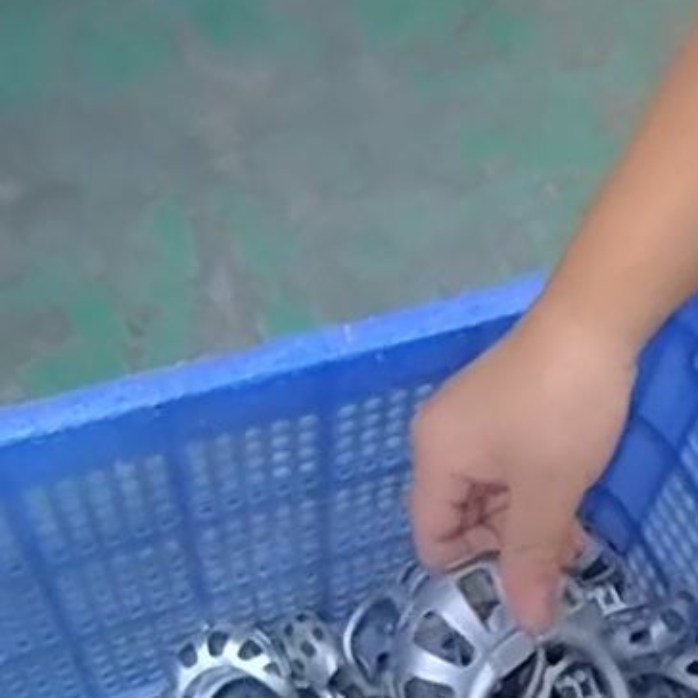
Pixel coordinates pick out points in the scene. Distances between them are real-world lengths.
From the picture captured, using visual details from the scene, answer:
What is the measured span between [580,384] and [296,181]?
1015 mm

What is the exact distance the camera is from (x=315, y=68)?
147.9 centimetres

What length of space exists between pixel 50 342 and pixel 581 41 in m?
0.795

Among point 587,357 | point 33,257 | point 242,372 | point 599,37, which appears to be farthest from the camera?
point 599,37

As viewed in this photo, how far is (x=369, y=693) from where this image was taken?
0.640m

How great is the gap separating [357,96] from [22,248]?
471mm

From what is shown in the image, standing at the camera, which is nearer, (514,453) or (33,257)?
(514,453)

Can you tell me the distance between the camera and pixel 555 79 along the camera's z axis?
1.443 m

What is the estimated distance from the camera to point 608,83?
142.4cm

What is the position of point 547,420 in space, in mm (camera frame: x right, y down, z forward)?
(69, 25, 381)

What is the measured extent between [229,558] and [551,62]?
1051 millimetres

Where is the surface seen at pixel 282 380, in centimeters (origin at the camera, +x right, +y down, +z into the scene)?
(-2.8, 1.3, 47.4)

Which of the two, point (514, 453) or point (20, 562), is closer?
point (514, 453)

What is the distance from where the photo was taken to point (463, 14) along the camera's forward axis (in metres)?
1.513

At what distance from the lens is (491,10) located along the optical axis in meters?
1.510

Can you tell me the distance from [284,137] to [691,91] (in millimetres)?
1075

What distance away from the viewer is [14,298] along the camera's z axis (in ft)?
4.197

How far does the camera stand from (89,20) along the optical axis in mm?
1526

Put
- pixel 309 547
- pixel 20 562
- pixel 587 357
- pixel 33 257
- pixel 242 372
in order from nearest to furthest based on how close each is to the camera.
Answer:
pixel 587 357
pixel 242 372
pixel 20 562
pixel 309 547
pixel 33 257

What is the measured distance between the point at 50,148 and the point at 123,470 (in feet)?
3.195

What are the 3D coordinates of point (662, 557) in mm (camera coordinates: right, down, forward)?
(178, 118, 618)

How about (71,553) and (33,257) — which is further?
(33,257)

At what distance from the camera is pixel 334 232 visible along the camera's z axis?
1.299 metres
